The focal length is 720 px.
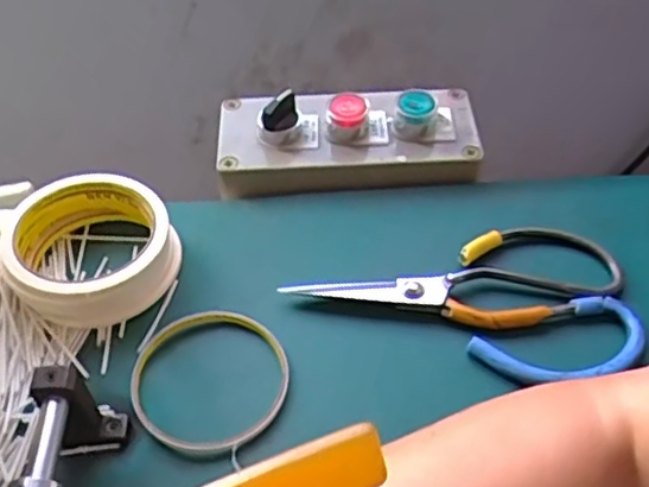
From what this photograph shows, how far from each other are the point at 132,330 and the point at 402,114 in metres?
0.223

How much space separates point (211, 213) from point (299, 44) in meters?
0.614

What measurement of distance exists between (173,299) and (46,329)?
72mm

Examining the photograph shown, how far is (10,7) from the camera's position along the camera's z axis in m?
1.224

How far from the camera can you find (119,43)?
117.0 centimetres

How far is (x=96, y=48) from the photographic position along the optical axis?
1.202 m

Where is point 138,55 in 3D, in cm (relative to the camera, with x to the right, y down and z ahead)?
(-30.4, -30.7, 117.7)

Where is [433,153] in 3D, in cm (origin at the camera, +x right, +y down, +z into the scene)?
(7.3, -6.0, 48.3)

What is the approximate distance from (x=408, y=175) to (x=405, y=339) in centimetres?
12.4

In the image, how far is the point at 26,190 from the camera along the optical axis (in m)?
0.584

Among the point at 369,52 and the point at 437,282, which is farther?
the point at 369,52

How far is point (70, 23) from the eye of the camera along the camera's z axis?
1.176 meters

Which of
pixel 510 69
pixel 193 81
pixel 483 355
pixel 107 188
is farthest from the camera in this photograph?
pixel 193 81

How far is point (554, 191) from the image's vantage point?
46.9cm

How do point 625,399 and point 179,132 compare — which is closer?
point 625,399

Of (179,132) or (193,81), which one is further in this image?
(179,132)

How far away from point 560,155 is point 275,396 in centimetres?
104.7

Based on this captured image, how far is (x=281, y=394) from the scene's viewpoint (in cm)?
37.5

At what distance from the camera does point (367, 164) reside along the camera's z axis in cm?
48.0

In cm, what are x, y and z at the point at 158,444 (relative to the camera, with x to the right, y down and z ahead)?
(-8.3, 10.0, 35.9)

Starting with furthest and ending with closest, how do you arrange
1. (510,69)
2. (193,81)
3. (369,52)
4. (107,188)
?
1. (193,81)
2. (369,52)
3. (510,69)
4. (107,188)

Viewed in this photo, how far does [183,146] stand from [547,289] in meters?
0.999

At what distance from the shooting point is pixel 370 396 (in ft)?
1.263
